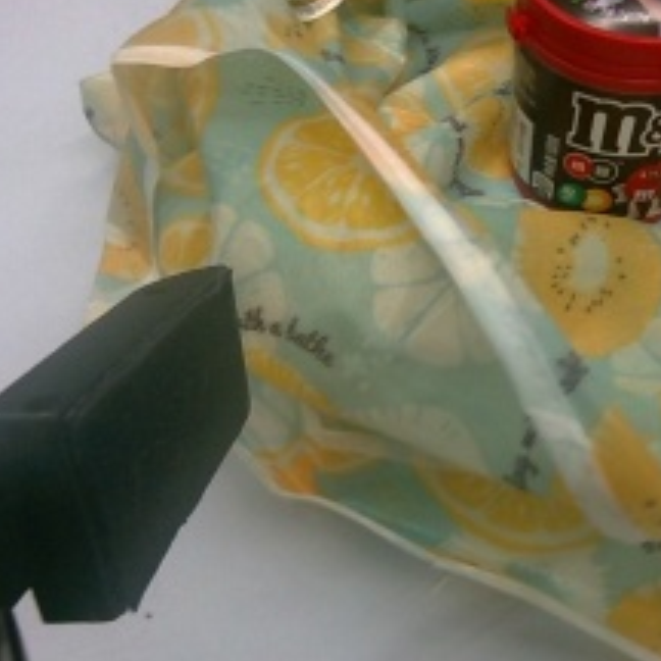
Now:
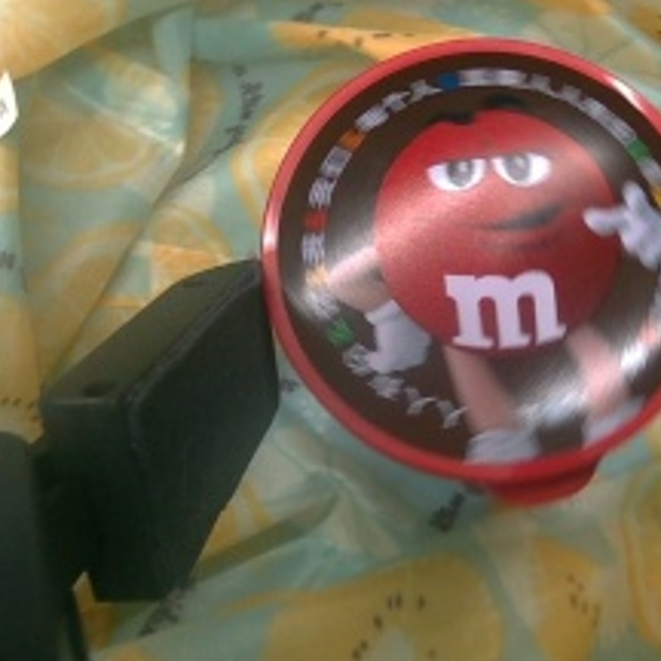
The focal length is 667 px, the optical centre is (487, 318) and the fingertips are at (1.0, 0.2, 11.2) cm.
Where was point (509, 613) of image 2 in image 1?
out of view
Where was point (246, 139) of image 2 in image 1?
[436, 66]
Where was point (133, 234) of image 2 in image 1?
[382, 93]
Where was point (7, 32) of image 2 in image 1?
out of view
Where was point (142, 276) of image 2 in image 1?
[386, 121]
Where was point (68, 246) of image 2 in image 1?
[355, 85]
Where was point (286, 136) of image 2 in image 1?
[462, 60]
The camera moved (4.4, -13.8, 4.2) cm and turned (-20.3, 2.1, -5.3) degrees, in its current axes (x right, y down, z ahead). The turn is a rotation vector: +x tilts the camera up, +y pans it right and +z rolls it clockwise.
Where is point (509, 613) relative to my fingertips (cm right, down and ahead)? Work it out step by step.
Match in image 1: out of view, so can't triangulate
Depth ≈ 13.1 cm
Right of the camera = (x - centre x) · depth / focal length = (509 - 487) · 13.1 / 667 = 0.4 cm
Down from the camera = (y - centre y) · depth / focal length = (613 - 318) · 13.1 / 667 = 5.8 cm
Offset = (right, down, depth) - fingertips = (0.4, 5.8, 13.1) - (1.0, 0.2, 11.2) = (-0.6, 5.6, 1.9) cm
If I closed now, would that point be between the fingertips? no
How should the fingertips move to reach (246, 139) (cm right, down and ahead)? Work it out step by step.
Match in image 1: (436, 66)
Lens distortion: small
With the camera's turn undone = (436, 66) rotated by (20.3, -2.1, 5.3) degrees = (438, -269)
Disparity in y = -269 - 139 = -408 px
Pixels from centre = -269 - 318 = -587 px
Depth = (focal length · move down - pixels from centre · move ahead) / disparity = (667 · (-13.8) - (-587) · 4.2) / (-408) = (-9204.6 - (-2465.4)) / (-408) = -6739.2 / (-408) = 16.5 cm
Right of the camera = (x - centre x) · depth / focal length = (246 - 487) · 16.5 / 667 = -6.0 cm
Down from the camera = (y - centre y) · depth / focal length = (139 - 318) · 16.5 / 667 = -4.4 cm
Offset = (right, down, depth) - fingertips = (-6.0, -4.4, 16.5) - (1.0, 0.2, 11.2) = (-7.0, -4.6, 5.3) cm
If I closed now, would that point be between the fingertips? no
